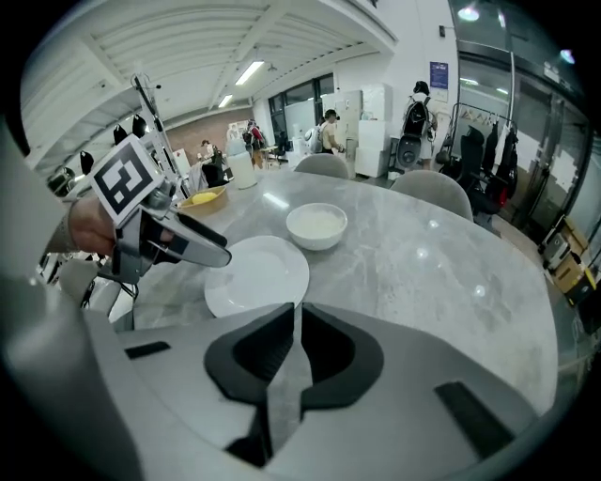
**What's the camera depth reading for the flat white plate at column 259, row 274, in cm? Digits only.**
21.1

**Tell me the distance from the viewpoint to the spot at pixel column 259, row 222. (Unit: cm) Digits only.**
33.3

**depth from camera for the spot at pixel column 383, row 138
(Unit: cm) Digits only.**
191.9

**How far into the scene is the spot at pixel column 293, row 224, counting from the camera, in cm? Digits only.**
24.3

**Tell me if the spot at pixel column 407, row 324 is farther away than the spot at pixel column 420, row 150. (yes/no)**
no

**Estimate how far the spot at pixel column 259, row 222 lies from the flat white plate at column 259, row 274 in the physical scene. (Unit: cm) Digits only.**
15.7

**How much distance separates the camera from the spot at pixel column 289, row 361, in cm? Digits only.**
12.5

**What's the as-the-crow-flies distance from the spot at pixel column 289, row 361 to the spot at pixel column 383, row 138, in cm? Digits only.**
288.9

